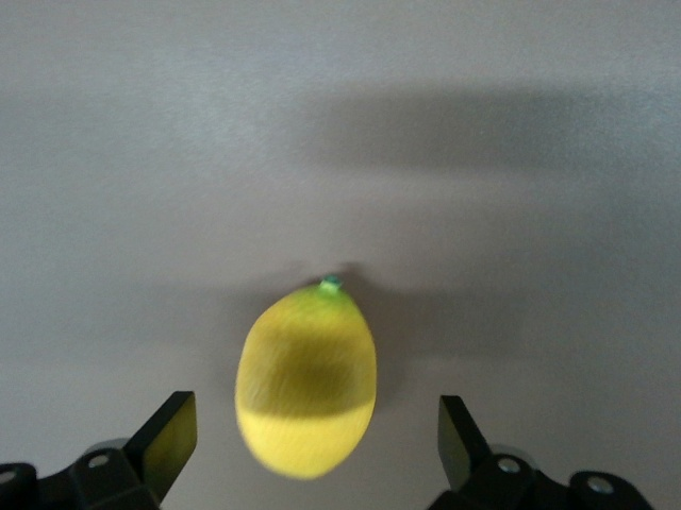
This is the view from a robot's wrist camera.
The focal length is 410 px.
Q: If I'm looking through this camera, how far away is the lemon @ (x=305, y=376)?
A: Approx. 0.161 meters
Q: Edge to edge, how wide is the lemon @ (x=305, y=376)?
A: Approx. 0.060 meters
